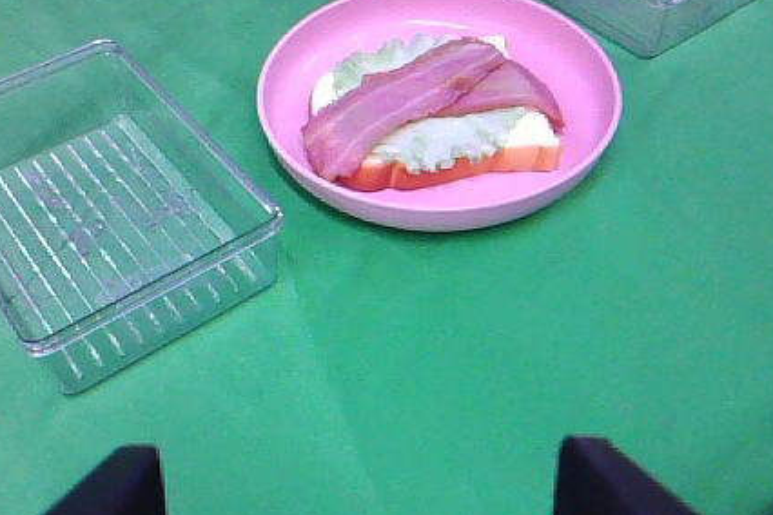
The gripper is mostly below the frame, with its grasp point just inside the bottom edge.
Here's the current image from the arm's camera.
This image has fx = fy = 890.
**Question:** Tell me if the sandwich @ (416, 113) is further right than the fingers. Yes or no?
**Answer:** Yes.

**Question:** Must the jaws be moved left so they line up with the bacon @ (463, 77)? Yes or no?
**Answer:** No.

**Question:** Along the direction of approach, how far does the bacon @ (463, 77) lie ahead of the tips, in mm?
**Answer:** About 422mm.

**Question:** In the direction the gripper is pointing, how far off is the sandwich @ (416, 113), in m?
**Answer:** About 0.405m.

